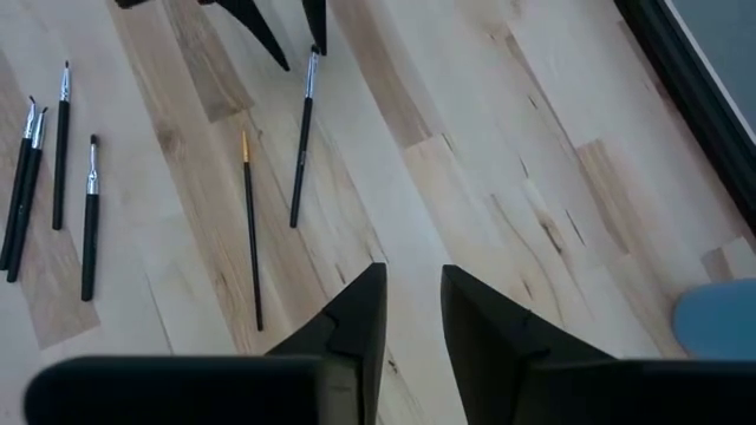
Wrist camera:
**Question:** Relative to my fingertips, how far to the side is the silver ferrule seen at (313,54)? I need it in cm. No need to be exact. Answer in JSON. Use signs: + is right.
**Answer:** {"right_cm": -7}

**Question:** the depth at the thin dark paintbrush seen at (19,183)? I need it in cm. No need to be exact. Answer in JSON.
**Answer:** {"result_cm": 30}

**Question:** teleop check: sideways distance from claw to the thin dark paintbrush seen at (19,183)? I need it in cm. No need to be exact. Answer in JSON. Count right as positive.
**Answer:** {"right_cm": -29}

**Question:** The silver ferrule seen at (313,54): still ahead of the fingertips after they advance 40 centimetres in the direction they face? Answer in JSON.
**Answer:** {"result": false}

